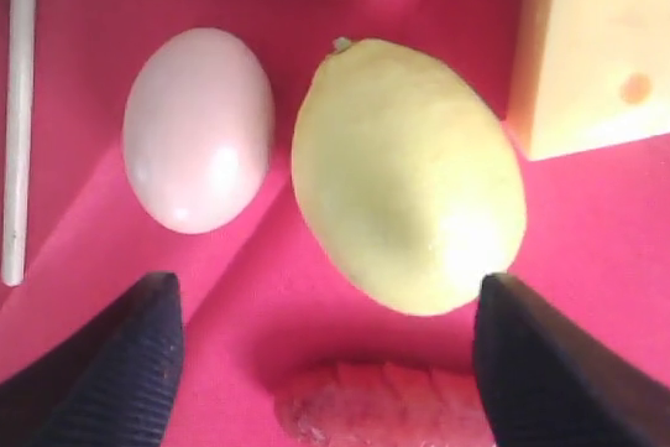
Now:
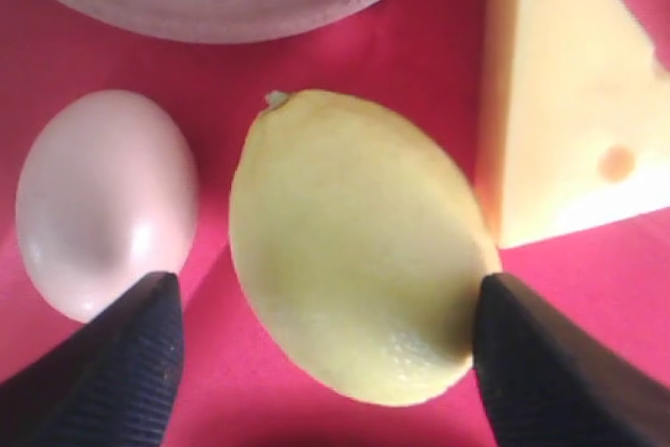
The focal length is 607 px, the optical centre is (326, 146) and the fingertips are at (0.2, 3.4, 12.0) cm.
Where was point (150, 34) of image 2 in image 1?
out of view
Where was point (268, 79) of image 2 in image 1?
[337, 23]
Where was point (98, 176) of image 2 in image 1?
[194, 104]
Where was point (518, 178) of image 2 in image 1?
[549, 99]
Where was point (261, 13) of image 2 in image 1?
out of view
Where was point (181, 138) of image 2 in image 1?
[262, 74]
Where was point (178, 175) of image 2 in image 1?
[260, 104]
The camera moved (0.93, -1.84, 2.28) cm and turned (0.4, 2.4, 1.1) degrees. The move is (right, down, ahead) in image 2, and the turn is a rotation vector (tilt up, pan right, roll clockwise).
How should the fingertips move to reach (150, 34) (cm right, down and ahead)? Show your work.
Match in image 1: out of view, so can't triangulate
Depth ≈ 14.2 cm
Right of the camera = (x − centre x) × depth ÷ focal length = (150 − 326) × 14.2 ÷ 607 = -4.1 cm
Down from the camera = (y − centre y) × depth ÷ focal length = (34 − 146) × 14.2 ÷ 607 = -2.6 cm
Offset = (right, down, depth) − fingertips = (-4.1, -2.6, 14.2) − (0.2, 3.4, 12.0) = (-4.3, -6.0, 2.2) cm
Between the fingers? no
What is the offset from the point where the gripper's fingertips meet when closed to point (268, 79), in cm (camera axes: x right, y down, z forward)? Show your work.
Match in image 1: (337, 23)
Lens distortion: small
Without the rotation = (337, 23) rotated by (-0.4, -2.4, -1.1) degrees = (309, 27)
Parallax in y = 27 − 79 = -52 px
Pixels from centre = 27 − 146 = -119 px
Depth = (focal length × move down − pixels from centre × move ahead) ÷ parallax = (607 × (-1.84) − (-119) × 2.28) ÷ (-52) = (-1116.88 − (-271.32)) ÷ (-52) = -845.56 ÷ (-52) = 16.3 cm
Right of the camera = (x − centre x) × depth ÷ focal length = (268 − 326) × 16.3 ÷ 607 = -1.6 cm
Down from the camera = (y − centre y) × depth ÷ focal length = (79 − 146) × 16.3 ÷ 607 = -1.8 cm
Offset = (right, down, depth) − fingertips = (-1.6, -1.8, 16.3) − (0.2, 3.4, 12.0) = (-1.8, -5.2, 4.3) cm
Between the fingers? no
